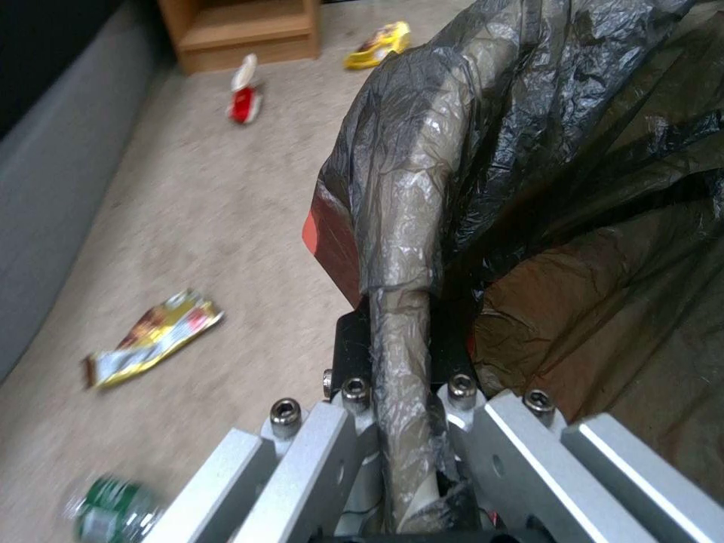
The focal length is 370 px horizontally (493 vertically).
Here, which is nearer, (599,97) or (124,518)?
(599,97)

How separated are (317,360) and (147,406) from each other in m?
0.249

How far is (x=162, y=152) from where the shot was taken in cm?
85.7

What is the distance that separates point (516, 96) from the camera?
0.138 metres

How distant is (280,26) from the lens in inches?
39.70

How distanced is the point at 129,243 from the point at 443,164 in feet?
2.503

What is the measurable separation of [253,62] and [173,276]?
46.6 cm

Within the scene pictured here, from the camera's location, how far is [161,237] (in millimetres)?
713

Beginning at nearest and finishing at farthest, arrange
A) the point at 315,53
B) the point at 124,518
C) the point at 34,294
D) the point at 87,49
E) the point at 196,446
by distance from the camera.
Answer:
the point at 124,518 → the point at 196,446 → the point at 34,294 → the point at 87,49 → the point at 315,53

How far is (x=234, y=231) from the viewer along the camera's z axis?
2.304 feet

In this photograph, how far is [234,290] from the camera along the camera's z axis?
628 mm

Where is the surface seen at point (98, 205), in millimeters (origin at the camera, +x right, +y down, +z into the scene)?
(-554, -110, 770)

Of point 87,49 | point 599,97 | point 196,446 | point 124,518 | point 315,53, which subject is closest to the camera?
point 599,97

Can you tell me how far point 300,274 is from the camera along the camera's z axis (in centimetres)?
63.5

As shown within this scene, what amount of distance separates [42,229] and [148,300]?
20.4cm

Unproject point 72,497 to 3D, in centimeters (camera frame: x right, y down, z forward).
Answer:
(-37.4, 21.7, 47.2)

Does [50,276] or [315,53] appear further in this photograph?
[315,53]

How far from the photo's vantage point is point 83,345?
23.52 inches

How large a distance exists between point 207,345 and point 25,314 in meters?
0.310

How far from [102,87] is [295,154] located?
1.439 feet

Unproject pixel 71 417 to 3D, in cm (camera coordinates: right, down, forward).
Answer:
(-42.2, 15.6, 53.1)

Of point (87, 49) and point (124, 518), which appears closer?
point (124, 518)

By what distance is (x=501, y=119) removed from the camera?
14.0cm
